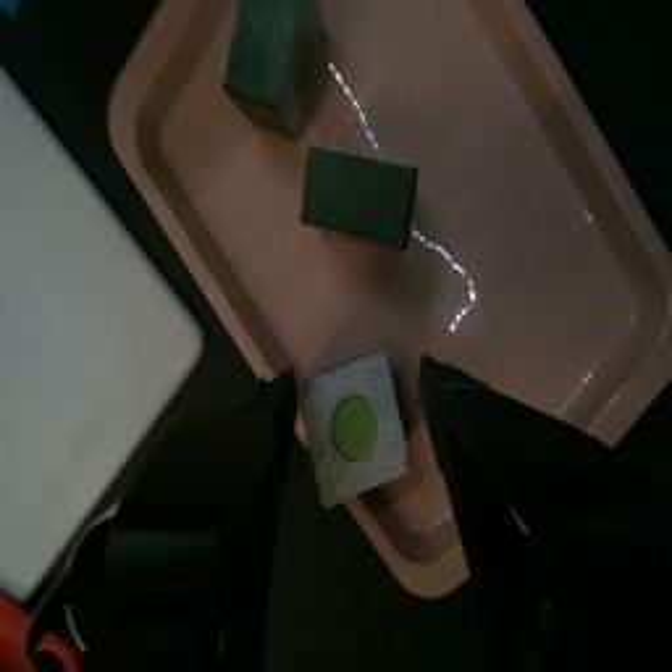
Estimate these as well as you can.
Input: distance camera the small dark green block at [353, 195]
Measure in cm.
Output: It's 13.3 cm away.
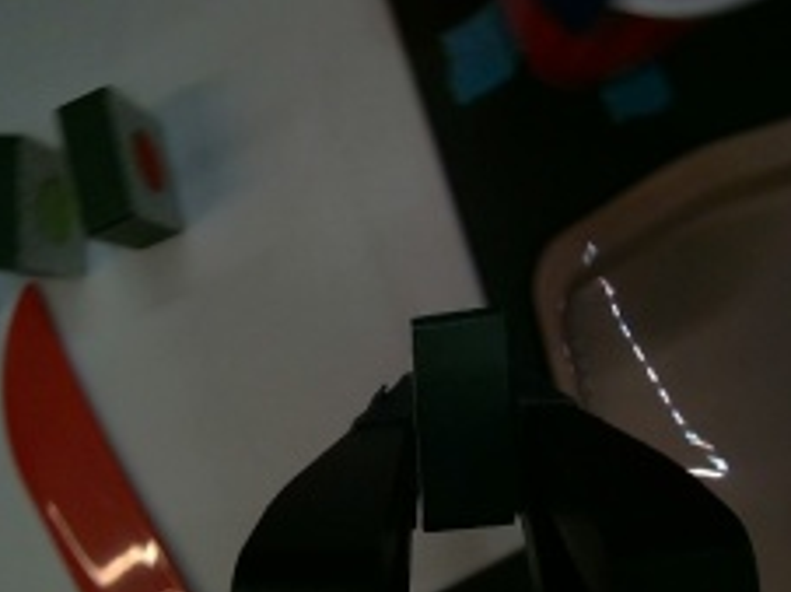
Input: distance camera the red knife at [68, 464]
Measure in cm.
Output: It's 23.0 cm away.
